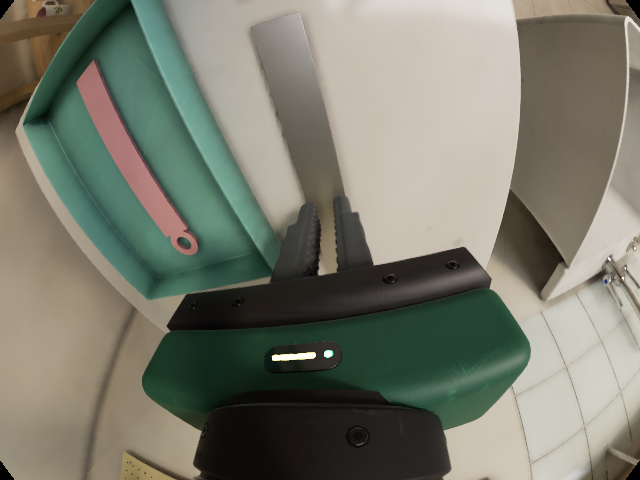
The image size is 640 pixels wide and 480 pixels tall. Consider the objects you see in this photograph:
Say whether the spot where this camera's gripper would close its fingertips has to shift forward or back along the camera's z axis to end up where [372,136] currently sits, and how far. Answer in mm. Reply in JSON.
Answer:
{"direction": "back", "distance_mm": 20}

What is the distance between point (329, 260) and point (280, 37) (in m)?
0.206

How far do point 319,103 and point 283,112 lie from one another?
2.6 cm

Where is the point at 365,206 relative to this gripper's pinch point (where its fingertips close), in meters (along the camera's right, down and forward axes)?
(0.035, -0.009, 0.022)

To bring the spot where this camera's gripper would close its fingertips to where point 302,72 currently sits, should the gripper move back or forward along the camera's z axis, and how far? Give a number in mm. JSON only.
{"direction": "back", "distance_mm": 55}

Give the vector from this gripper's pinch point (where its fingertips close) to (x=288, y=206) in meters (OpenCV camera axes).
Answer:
(-0.034, -0.009, 0.021)

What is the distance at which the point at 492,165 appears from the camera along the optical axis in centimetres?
17.3

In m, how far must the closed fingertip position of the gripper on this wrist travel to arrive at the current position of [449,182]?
0.118

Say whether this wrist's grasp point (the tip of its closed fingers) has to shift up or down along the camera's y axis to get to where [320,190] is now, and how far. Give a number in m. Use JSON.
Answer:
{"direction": "up", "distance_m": 0.020}

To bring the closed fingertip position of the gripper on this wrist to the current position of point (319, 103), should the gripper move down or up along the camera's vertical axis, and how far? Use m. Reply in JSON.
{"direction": "up", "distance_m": 0.074}

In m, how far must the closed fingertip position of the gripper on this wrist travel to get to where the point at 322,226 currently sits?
0.032

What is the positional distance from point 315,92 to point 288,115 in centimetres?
2.5

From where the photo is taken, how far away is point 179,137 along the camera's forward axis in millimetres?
154

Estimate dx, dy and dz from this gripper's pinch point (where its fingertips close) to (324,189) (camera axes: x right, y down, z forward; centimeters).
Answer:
(-0.2, -2.1, 0.5)

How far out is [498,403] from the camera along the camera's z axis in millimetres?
261

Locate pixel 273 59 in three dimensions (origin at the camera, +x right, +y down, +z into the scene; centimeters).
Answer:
(-3.1, -12.1, 12.2)

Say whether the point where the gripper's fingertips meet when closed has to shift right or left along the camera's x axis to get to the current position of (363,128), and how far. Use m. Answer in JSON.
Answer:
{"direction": "right", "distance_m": 0.027}

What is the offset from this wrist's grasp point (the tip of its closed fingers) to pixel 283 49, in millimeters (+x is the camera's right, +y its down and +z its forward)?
(-30, -105, -67)

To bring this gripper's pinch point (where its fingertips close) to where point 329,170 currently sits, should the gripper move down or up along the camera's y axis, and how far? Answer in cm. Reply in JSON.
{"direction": "up", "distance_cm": 3.4}

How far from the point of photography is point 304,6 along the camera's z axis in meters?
0.099
